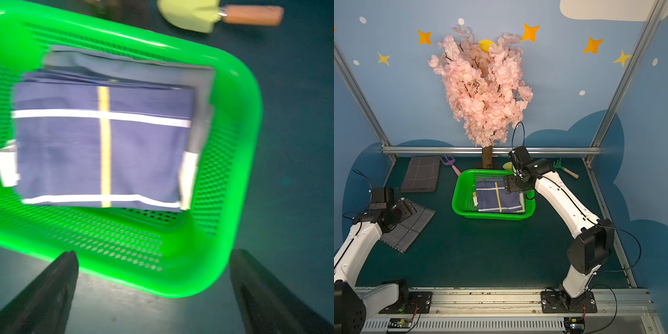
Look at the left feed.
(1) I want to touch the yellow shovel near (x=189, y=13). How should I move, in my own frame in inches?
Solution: Right 2.6 inches, then up 6.2 inches, then forward 12.9 inches.
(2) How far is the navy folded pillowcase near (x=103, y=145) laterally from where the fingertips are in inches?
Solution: Left 2.3 inches.
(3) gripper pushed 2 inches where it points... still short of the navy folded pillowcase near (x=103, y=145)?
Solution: Yep.
